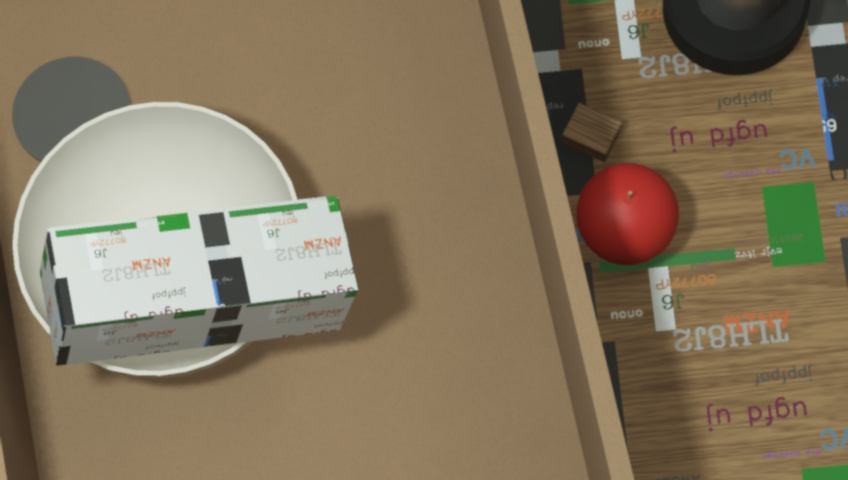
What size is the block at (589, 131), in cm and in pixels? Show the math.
Real size: about 3.5 cm
Opposite edges: (569, 122), (614, 142)
Apparent size = sqrt((614 - 569)^2 + (142 - 122)^2) = 49 px
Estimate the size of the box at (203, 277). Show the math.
Real size: about 20.2 cm
Opposite edges: (44, 298), (351, 259)
Apparent size = sqrt((351 - 44)^2 + (298 - 259)^2) = 309 px
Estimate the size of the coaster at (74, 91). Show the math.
Real size: about 8.2 cm
Opposite edges: (15, 129), (111, 69)
Apparent size = sqrt((111 - 15)^2 + (129 - 69)^2) = 113 px
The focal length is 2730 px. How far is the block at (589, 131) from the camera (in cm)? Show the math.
Distance from the camera = focal length * real size / apparent size = 2730 * 3.5 / 49 = 195.0 cm
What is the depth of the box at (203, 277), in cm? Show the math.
Distance from the camera = focal length * real size / apparent size = 2730 * 20.2 / 309 = 178.5 cm
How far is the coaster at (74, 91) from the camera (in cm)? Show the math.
Distance from the camera = focal length * real size / apparent size = 2730 * 8.2 / 113 = 198.1 cm
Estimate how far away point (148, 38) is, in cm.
200.2
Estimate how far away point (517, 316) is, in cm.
192.3
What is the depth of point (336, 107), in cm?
198.0
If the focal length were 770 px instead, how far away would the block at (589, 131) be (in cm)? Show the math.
Distance from the camera = focal length * real size / apparent size = 770 * 3.5 / 49 = 55.0 cm
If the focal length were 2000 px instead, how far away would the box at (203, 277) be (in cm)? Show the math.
Distance from the camera = focal length * real size / apparent size = 2000 * 20.2 / 309 = 130.7 cm
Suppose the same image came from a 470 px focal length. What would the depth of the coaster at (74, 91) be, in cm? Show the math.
Distance from the camera = focal length * real size / apparent size = 470 * 8.2 / 113 = 34.1 cm
